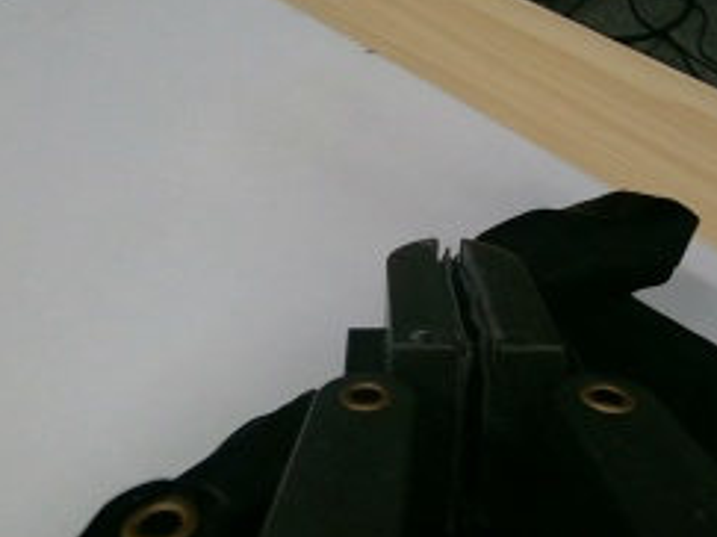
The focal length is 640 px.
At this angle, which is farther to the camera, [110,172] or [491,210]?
[110,172]

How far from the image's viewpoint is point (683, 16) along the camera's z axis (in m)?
1.239

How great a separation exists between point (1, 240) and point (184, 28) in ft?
0.451

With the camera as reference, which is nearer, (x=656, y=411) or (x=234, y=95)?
(x=656, y=411)

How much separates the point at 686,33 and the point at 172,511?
1417 millimetres

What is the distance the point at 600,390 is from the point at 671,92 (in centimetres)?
27.5

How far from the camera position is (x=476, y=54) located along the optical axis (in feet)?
1.057

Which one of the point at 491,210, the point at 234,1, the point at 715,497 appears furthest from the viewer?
the point at 234,1

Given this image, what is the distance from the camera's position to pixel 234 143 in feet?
0.927

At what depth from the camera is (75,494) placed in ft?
0.698

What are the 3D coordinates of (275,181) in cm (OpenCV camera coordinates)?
(-3.4, -3.7, 26.9)

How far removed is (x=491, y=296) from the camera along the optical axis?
86 mm

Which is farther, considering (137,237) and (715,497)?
(137,237)

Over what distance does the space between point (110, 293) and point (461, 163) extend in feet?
0.485

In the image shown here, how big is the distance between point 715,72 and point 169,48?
116.5cm

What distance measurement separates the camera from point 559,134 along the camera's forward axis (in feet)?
0.954

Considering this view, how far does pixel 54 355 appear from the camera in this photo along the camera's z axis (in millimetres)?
239

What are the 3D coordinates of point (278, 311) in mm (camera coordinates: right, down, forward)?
(-29, 15, 238)

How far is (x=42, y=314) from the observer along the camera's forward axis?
0.816 ft

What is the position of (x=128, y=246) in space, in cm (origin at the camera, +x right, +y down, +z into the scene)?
(-9.2, -0.9, 26.1)

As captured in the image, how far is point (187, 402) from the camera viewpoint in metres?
0.224

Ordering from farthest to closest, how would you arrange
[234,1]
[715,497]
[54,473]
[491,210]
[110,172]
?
[234,1] → [110,172] → [491,210] → [54,473] → [715,497]

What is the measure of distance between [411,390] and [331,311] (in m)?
0.165
